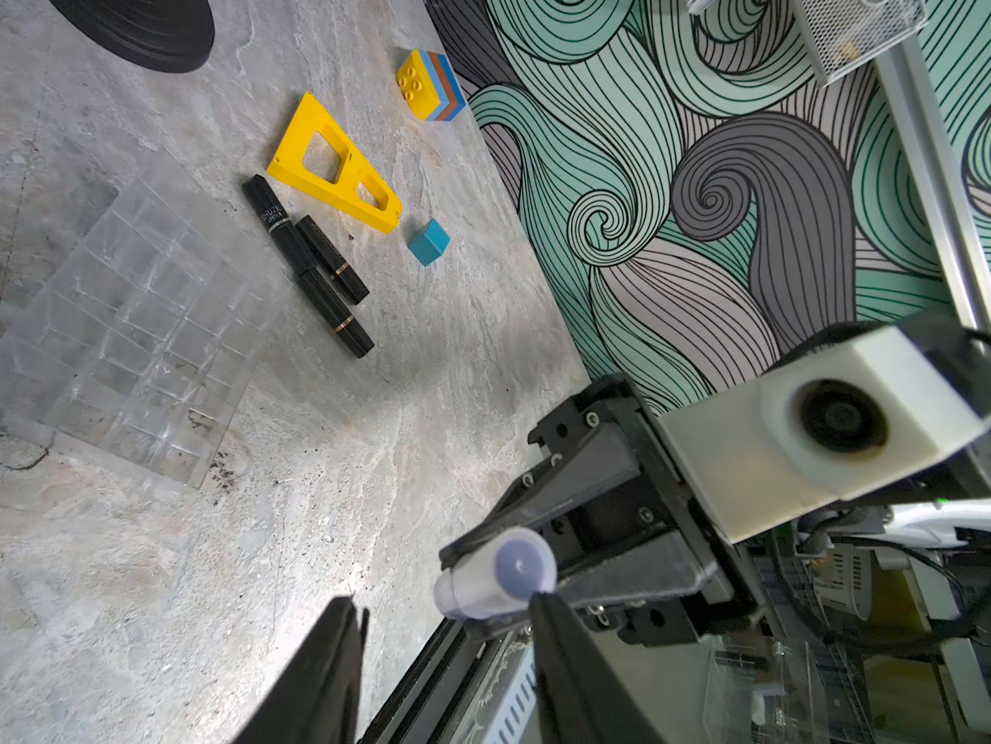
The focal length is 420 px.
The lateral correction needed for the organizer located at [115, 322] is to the left.
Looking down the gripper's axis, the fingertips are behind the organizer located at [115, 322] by 17.8 centimeters.
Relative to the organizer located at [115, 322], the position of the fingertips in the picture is lower.
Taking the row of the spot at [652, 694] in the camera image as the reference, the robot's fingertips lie above it.
